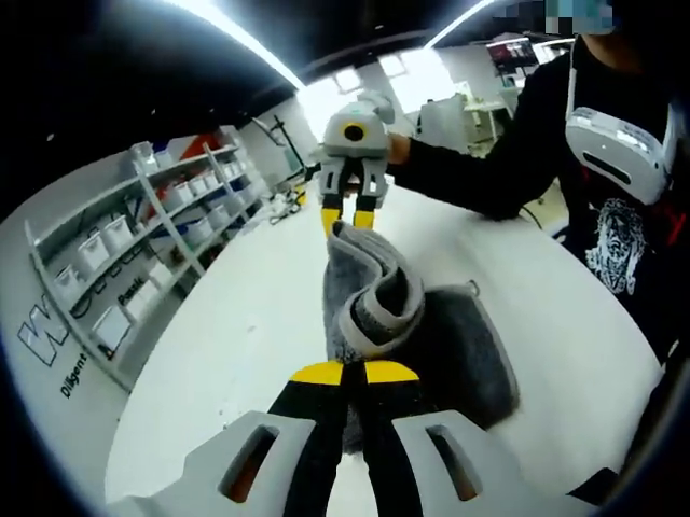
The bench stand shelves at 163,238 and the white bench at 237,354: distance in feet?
~9.8 ft.

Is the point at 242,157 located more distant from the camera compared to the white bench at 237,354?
Yes.

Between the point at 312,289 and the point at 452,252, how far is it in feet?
~1.0 ft.

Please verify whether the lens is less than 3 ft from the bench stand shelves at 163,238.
No.

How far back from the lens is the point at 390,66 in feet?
~13.3 ft.

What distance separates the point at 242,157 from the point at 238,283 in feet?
~15.3 ft.

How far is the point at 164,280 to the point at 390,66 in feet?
~20.2 ft.

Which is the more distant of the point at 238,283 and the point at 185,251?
The point at 185,251.

